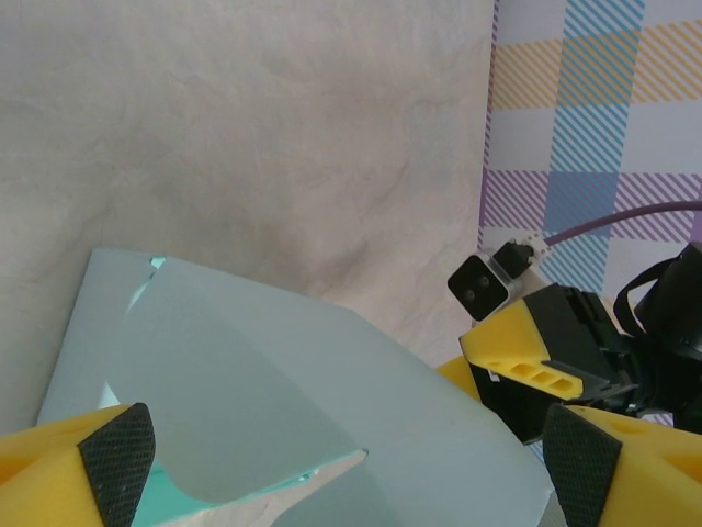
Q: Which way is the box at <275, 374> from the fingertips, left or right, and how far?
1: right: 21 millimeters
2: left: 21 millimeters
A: 2
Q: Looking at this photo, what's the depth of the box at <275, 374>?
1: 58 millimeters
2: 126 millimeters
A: 2
